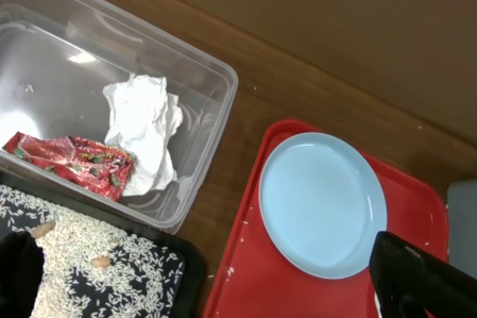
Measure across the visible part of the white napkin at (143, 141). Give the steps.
Actual size ~ 13.8 cm
Edge pixels: (142, 74), (144, 193)
Size in pixels = sqrt((144 - 142)**2 + (193 - 74)**2) = 119 px
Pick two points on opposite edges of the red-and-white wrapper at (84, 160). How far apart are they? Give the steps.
Actual size ~ 13.7 cm
Edge pixels: (17, 132), (128, 179)
Size in pixels = sqrt((128 - 17)**2 + (179 - 132)**2) = 121 px
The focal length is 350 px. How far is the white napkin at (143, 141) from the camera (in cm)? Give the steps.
Depth = focal length * actual size / size in pixels = 350 * 13.8 / 119 = 40.6 cm
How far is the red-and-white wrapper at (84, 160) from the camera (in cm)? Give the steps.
Depth = focal length * actual size / size in pixels = 350 * 13.7 / 121 = 39.6 cm
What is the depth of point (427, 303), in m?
0.07
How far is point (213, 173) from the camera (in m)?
0.44
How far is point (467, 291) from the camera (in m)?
0.06
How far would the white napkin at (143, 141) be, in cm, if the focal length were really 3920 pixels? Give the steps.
Depth = focal length * actual size / size in pixels = 3920 * 13.8 / 119 = 454.6 cm
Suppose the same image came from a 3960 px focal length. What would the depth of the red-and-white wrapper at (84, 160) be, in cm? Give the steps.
Depth = focal length * actual size / size in pixels = 3960 * 13.7 / 121 = 448.4 cm
